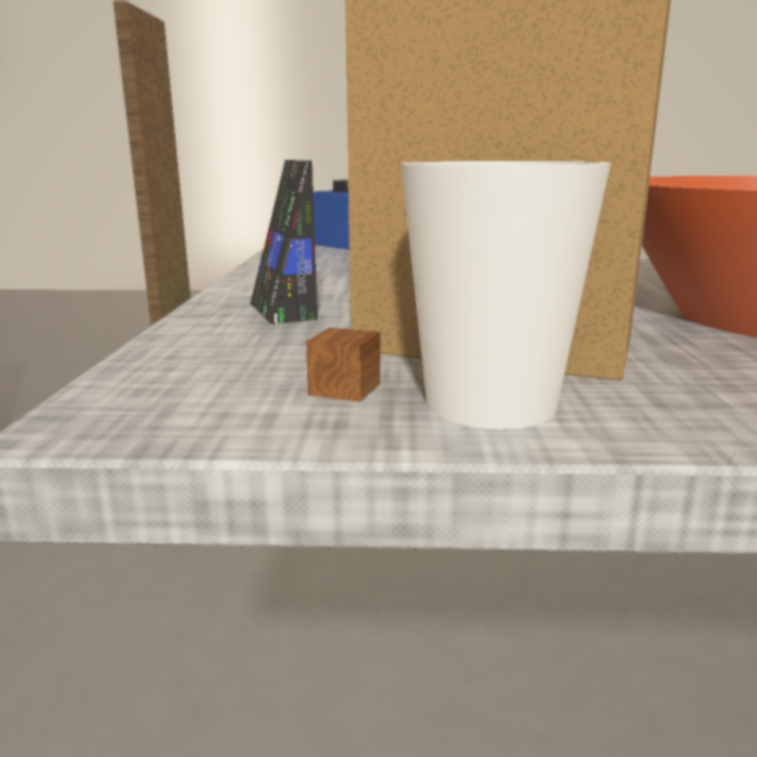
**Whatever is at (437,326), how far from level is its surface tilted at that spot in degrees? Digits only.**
83

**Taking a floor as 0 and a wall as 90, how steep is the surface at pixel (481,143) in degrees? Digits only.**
90

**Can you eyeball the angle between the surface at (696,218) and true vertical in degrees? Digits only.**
28

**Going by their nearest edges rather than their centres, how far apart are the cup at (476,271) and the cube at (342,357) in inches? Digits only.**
0.8

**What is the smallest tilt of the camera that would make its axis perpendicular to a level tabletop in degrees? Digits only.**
71

